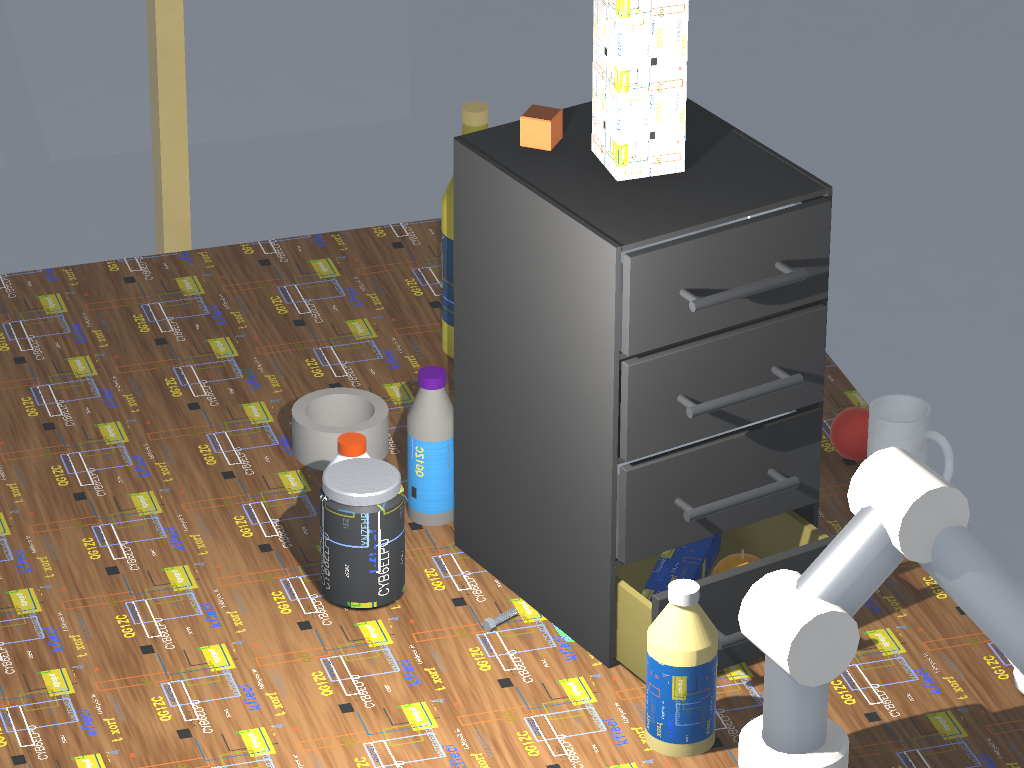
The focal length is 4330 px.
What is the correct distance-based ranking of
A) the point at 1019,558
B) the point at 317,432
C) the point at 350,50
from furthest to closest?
the point at 350,50, the point at 1019,558, the point at 317,432

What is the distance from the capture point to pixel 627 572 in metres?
4.498

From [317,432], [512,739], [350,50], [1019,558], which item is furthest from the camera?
[350,50]

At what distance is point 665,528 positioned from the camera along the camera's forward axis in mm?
4296

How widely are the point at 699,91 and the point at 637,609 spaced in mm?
3555

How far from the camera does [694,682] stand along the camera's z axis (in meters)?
4.167

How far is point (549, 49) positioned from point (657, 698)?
12.626 ft

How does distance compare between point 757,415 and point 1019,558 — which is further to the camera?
point 1019,558

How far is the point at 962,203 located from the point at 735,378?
3.149 meters

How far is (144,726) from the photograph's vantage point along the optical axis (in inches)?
167.34

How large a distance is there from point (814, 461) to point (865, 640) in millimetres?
192

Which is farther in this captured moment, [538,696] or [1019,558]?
[1019,558]

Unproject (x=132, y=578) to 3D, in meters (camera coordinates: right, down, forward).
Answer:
(-0.395, 0.202, 4.502)

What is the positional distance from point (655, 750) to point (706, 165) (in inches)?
22.88

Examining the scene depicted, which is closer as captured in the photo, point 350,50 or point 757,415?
point 757,415

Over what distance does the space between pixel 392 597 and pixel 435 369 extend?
259 mm

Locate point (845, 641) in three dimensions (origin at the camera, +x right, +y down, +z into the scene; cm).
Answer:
(31.5, 24.3, 409.2)

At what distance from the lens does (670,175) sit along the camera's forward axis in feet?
14.015

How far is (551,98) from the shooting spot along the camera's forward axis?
7729mm

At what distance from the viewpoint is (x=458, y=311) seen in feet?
14.527

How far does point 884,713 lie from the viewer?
427.7 cm

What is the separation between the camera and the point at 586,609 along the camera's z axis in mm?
4356

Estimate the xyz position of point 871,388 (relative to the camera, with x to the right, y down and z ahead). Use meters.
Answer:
(0.561, 0.007, 6.761)
